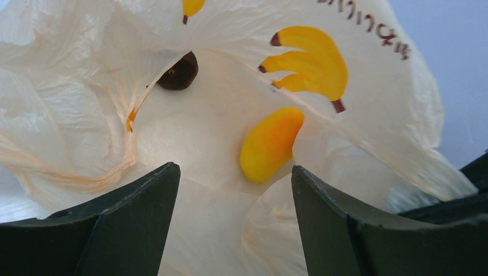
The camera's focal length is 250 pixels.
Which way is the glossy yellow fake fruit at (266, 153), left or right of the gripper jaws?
Right
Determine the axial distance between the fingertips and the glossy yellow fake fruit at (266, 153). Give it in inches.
Roughly 3.3 inches
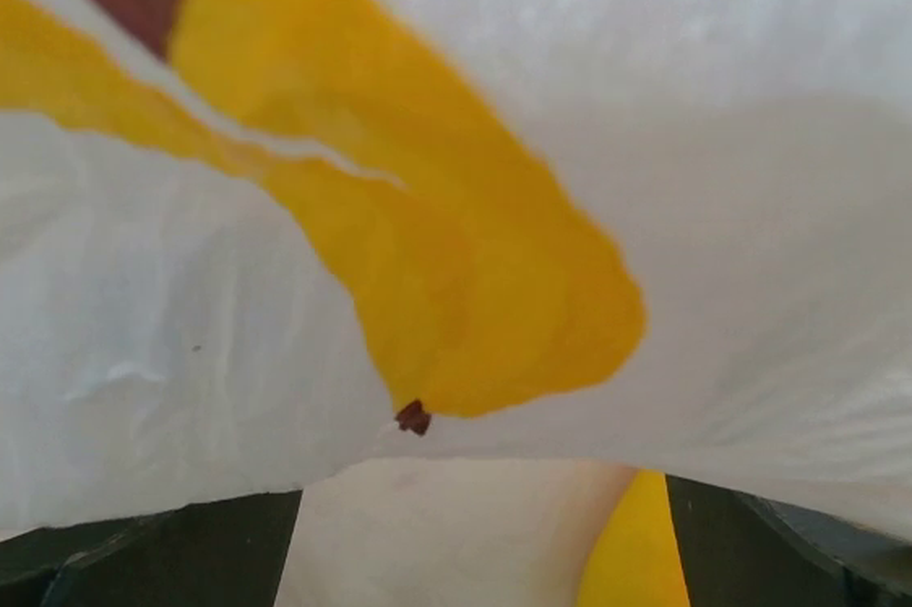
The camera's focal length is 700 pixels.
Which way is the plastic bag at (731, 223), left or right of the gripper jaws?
Right
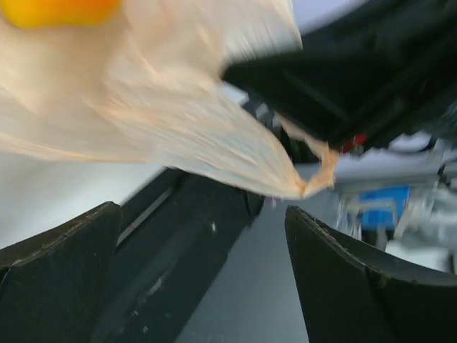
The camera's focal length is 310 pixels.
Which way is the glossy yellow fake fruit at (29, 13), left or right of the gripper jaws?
Left
